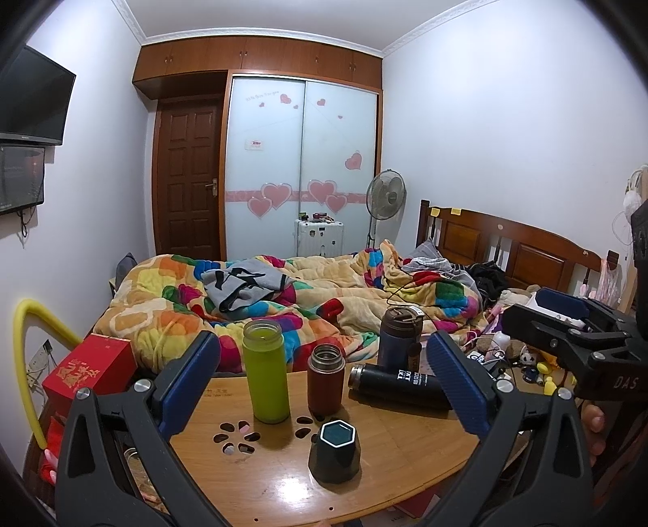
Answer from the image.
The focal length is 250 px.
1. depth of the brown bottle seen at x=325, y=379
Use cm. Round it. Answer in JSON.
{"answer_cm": 35}
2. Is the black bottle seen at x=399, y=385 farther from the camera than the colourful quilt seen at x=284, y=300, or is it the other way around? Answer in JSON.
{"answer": "colourful quilt"}
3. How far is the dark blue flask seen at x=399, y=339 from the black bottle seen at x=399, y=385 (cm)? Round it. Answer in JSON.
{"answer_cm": 9}
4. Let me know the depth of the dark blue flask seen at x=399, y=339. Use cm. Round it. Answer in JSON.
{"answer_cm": 42}
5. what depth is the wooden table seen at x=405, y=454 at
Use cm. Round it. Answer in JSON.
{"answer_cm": 29}
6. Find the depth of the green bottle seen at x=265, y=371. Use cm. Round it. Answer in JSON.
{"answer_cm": 32}
